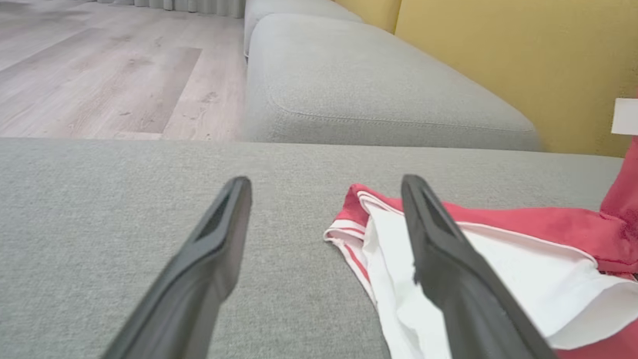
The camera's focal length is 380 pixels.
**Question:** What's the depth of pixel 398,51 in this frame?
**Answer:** 41.1 inches

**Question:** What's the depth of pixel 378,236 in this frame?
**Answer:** 9.4 inches

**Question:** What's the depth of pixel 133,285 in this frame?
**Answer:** 8.3 inches

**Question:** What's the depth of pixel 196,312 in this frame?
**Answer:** 2.7 inches

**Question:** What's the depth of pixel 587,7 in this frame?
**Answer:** 26.8 inches

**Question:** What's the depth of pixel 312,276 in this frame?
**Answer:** 9.1 inches

